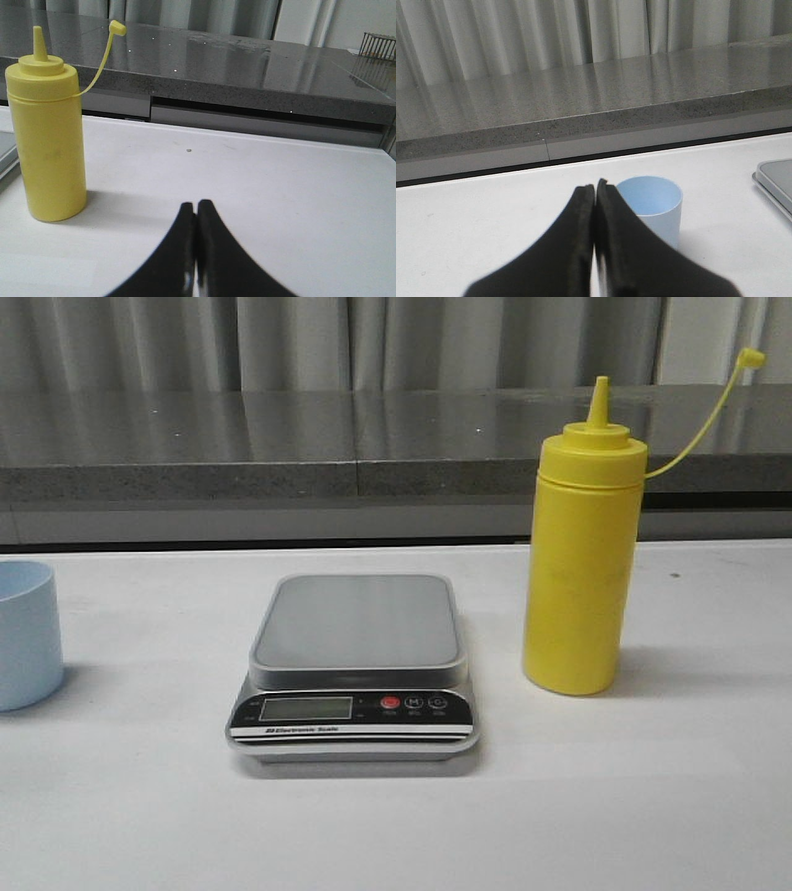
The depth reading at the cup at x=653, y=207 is 0.361 metres.
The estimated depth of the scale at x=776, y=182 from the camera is 0.388 metres.
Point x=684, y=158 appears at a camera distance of 0.552 metres.
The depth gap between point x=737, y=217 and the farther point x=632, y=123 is 0.180 metres.
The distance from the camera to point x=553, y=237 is 0.080 metres.
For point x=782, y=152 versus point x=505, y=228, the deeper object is point x=782, y=152.
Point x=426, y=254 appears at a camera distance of 0.408 metres.
